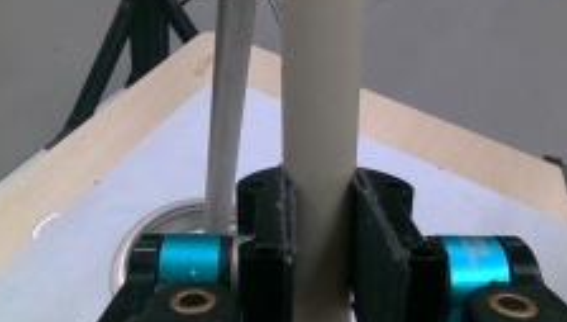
Query: Taking depth into account, what's the distance between pixel [502, 128] and pixel [153, 112]?
a. 206.4 cm b. 137.4 cm
Result: b
Query: Can you tell how far pixel [79, 82] is from the camera?
a. 330.2 cm b. 156.9 cm
Result: b
Query: Estimate depth: pixel [153, 112].
a. 93.4 cm b. 56.5 cm
Result: b
Query: In this picture, how far from the camera is pixel [145, 216]?
a. 43.9 cm b. 63.5 cm
Result: a
Query: Of pixel [502, 128] and pixel [342, 11], is the latter farther from the camera?
a. No b. Yes
Result: a
Query: I want the one farther from the camera, pixel [191, 186] or pixel [396, 54].
a. pixel [191, 186] b. pixel [396, 54]
Result: b
